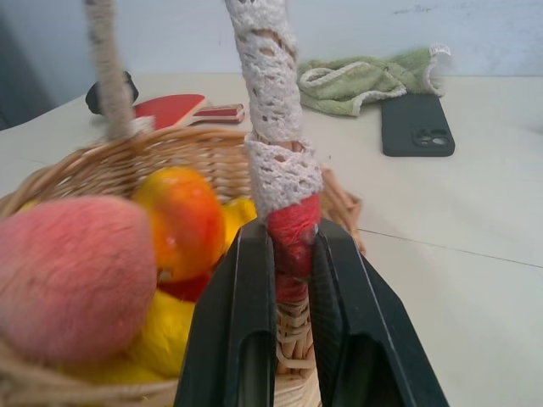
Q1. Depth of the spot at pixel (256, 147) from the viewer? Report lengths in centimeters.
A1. 8.0 centimeters

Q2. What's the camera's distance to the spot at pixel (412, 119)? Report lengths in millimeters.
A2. 434 millimeters

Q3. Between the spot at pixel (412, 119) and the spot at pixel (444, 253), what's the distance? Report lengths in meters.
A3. 0.229 meters

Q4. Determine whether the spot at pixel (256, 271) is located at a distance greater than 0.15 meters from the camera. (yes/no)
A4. no

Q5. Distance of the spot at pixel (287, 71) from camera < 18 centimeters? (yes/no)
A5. yes

